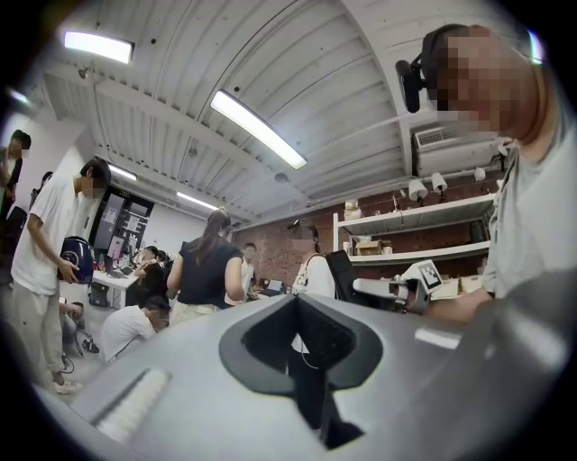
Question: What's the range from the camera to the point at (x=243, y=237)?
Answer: About 436.1 cm from the camera.

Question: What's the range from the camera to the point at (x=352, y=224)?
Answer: About 155.1 cm from the camera.

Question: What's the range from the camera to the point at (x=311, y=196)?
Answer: About 302.2 cm from the camera.

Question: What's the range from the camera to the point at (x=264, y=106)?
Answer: About 123.0 cm from the camera.

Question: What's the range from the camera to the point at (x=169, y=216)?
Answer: About 349.0 cm from the camera.

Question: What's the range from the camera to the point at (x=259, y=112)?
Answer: About 129.6 cm from the camera.

